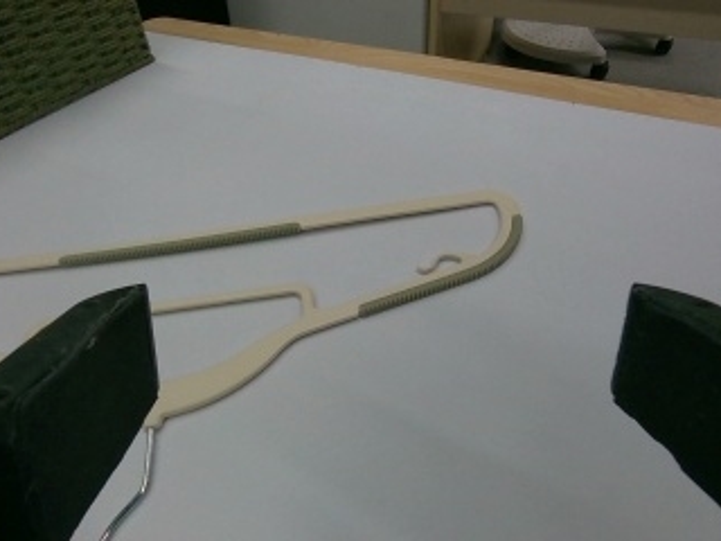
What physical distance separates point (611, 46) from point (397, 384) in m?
2.120

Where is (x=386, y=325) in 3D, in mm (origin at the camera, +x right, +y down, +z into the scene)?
(13, 28, 246)

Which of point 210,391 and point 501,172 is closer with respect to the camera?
point 210,391

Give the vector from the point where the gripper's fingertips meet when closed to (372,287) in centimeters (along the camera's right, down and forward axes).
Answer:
(0.2, 0.3, 15.2)

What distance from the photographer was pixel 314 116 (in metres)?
0.407

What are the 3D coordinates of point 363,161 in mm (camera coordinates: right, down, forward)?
(2, -79, 354)

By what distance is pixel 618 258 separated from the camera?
0.271 m

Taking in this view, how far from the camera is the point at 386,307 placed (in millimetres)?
253

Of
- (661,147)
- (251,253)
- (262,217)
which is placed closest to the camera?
(251,253)

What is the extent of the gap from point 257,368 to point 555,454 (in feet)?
0.432

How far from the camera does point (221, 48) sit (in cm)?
53.4

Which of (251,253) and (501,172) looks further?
(501,172)

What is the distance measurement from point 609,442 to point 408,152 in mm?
232

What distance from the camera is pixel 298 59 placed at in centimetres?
49.6

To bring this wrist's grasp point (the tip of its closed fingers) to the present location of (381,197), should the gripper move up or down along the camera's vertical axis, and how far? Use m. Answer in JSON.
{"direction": "up", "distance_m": 0.054}

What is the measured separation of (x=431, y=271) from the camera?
0.891 feet

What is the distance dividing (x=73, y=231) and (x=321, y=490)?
241 mm

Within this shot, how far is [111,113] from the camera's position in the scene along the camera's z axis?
17.13 inches

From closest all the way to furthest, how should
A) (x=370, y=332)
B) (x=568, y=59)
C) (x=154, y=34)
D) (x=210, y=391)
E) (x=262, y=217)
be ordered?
1. (x=210, y=391)
2. (x=370, y=332)
3. (x=262, y=217)
4. (x=154, y=34)
5. (x=568, y=59)

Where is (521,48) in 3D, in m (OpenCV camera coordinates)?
(0.577, -0.798, 1.777)

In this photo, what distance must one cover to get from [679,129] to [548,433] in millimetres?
276

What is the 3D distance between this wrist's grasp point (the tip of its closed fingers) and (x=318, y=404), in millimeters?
118

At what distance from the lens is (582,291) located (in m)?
0.256

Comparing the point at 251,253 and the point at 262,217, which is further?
the point at 262,217

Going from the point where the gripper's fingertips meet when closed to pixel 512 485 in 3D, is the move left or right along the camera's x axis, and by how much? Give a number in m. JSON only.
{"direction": "right", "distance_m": 0.054}

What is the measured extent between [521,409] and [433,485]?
51 millimetres

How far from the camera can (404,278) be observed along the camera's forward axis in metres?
0.269
